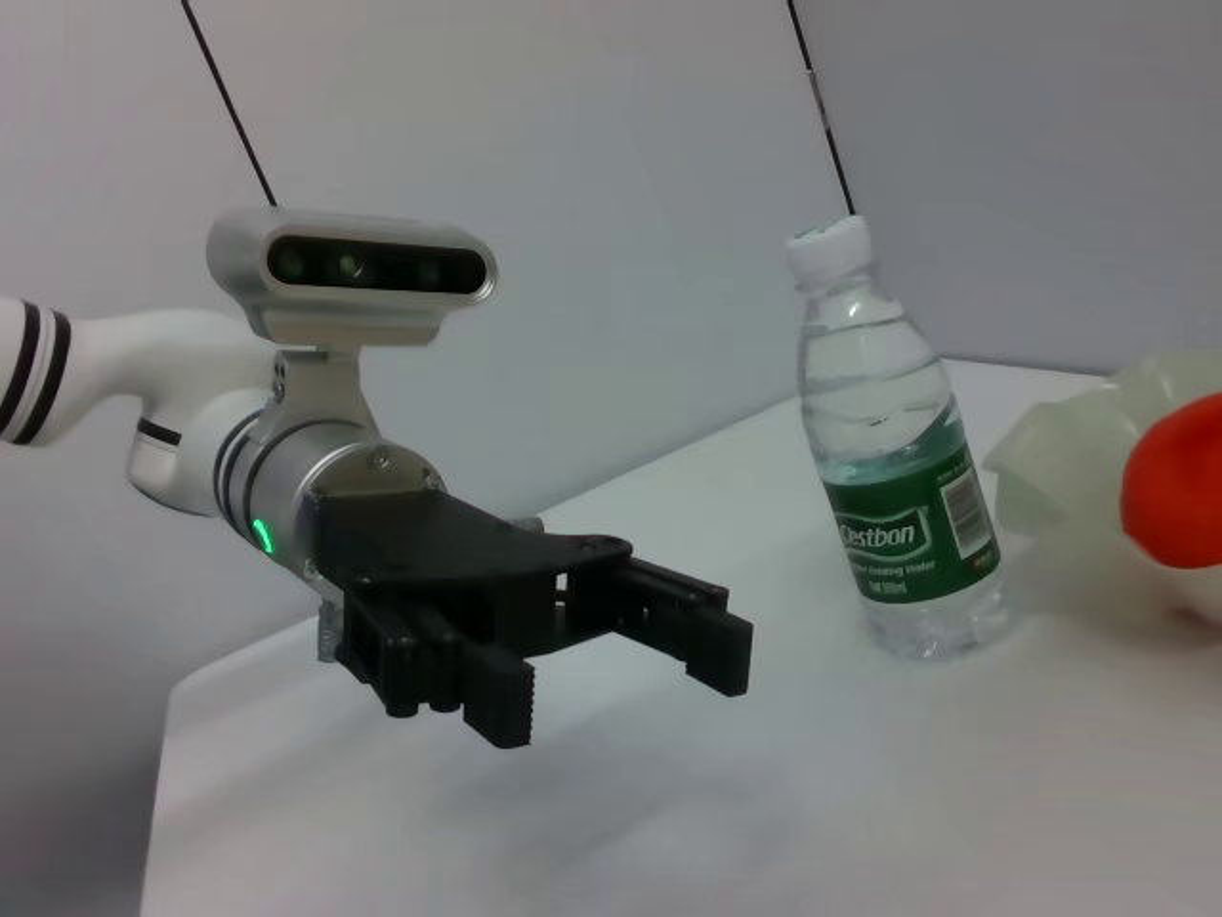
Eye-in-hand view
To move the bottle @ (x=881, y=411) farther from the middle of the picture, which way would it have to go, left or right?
right
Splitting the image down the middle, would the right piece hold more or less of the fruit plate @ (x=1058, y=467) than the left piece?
more
